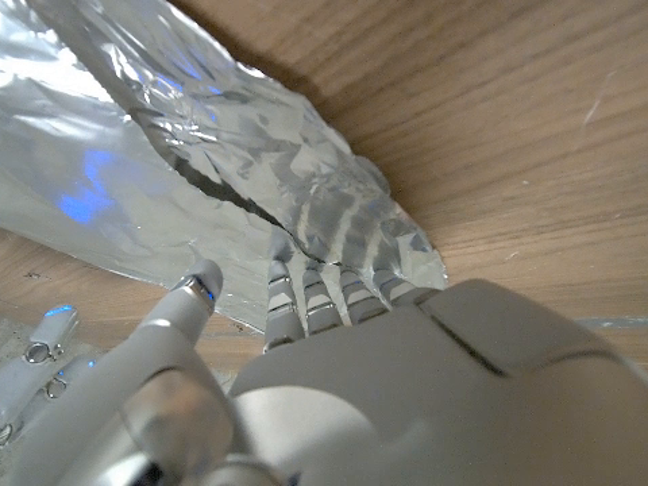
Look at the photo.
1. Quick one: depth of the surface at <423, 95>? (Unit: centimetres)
Somewhere near 10.5 cm.
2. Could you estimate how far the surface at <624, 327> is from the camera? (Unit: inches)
That's 8.8 in.
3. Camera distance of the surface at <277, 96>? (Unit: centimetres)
About 10.7 cm from the camera.
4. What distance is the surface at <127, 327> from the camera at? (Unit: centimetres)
46.2 cm, roughly.
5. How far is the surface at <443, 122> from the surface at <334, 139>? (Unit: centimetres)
3.8 cm
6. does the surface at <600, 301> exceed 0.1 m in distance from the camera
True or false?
True
